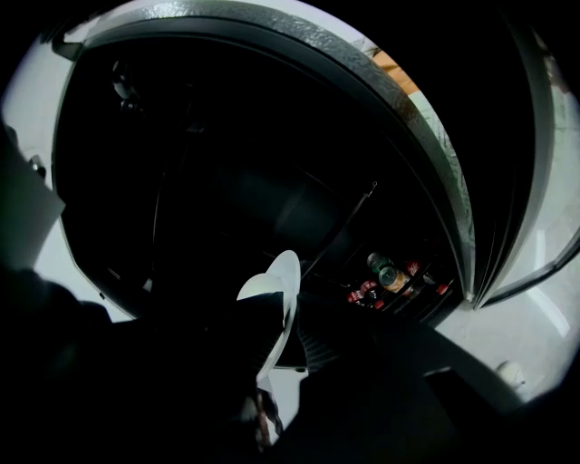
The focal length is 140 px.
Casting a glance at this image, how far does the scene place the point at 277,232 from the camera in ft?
1.26

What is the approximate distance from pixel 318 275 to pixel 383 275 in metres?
0.23

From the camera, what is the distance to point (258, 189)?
332 millimetres

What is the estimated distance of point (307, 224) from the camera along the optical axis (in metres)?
0.38

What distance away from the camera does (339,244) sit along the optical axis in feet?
1.40

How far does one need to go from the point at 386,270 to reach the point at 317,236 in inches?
8.24

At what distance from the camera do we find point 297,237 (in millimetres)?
395

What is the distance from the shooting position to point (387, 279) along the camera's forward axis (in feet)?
0.95

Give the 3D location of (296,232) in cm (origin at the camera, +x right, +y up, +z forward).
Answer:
(2.3, -1.1, 38.6)

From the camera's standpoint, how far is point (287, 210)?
357 millimetres

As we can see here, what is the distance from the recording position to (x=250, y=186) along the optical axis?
0.33 meters

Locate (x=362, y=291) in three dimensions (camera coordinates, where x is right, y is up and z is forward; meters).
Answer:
(0.241, -0.207, 0.397)

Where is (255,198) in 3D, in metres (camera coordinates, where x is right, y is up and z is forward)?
(-0.086, 0.078, 0.340)

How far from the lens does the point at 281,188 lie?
33.1 cm
